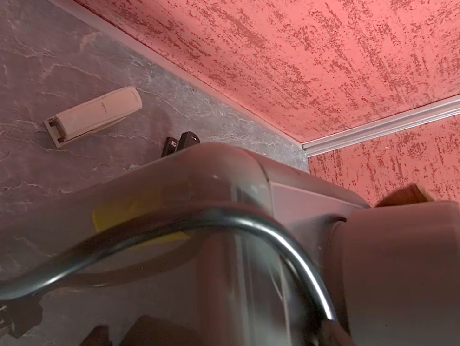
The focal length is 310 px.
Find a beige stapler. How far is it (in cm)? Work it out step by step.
Location: (93, 117)
Edge pixels: (49, 134), (139, 94)
Apparent size = √((139 − 49)² + (134 − 94)²) = 98 px
Physical size ≈ 10.6 cm
Distance from the camera = focal length × physical size / apparent size = 310 × 10.6 / 98 = 33.5 cm
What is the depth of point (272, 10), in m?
0.444
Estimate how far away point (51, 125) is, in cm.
32.4
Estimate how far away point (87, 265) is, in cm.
10.0
